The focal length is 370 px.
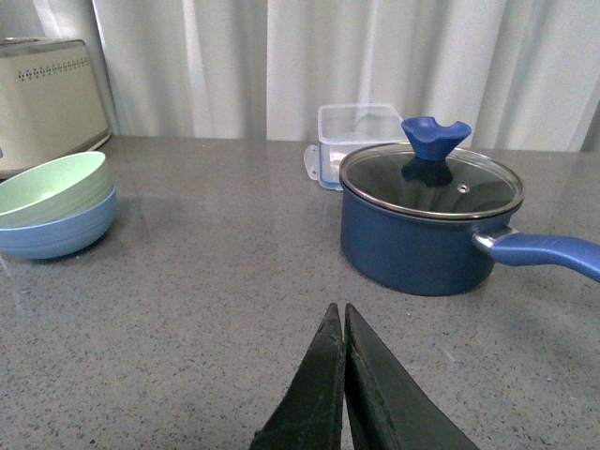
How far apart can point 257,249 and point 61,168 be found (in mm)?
256

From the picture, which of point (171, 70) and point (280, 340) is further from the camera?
point (171, 70)

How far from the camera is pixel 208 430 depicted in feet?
0.750

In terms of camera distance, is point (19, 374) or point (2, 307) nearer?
point (19, 374)

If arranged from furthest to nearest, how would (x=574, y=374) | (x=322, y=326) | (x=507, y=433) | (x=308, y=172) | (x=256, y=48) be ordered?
(x=256, y=48)
(x=308, y=172)
(x=574, y=374)
(x=507, y=433)
(x=322, y=326)

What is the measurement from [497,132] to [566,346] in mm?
532

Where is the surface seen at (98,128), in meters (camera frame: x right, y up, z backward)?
(-0.375, 0.188, -0.689)

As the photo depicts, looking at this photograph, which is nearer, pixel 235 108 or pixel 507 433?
pixel 507 433

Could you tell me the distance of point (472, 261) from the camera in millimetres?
312

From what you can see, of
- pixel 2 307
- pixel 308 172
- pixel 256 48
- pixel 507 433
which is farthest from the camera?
pixel 256 48

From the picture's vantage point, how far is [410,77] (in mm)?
664

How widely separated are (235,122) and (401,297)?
0.517 metres

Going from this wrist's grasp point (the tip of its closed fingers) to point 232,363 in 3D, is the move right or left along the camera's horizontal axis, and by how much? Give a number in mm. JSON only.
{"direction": "left", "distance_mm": 57}

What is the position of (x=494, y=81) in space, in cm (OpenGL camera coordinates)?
(34.8, 26.7, -66.4)

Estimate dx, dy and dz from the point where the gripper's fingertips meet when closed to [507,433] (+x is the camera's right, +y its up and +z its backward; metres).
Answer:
(0.119, -0.103, -0.127)

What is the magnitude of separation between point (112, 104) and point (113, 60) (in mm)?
87

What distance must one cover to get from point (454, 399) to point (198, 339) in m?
0.190

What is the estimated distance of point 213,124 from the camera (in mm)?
725

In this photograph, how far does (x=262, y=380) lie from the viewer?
0.260 m

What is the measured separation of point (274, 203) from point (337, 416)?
1.439 feet

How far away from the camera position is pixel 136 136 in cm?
76.0

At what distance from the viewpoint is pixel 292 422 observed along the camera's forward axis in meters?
0.061

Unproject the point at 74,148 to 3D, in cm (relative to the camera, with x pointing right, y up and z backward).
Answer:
(-38.3, 13.8, -62.8)

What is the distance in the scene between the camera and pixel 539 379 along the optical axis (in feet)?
0.856

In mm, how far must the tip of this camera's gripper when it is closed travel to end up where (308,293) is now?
241

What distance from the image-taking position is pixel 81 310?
1.055 ft

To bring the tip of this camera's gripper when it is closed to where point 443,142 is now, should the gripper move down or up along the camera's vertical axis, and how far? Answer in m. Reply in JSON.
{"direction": "up", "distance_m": 0.096}
